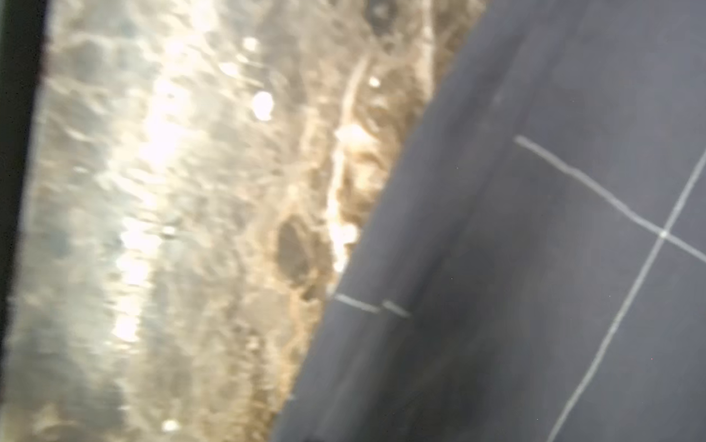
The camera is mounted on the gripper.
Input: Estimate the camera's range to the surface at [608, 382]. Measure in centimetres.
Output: Approximately 10.3 cm.
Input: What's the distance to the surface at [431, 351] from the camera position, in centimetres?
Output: I'd say 9.7 cm.
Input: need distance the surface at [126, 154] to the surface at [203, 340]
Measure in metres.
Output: Approximately 0.043 m.
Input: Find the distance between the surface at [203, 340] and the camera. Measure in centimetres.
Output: 9.4 cm or so.
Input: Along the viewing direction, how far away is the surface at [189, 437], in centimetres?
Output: It's 9.6 cm away.
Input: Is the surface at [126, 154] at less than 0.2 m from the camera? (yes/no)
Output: Yes
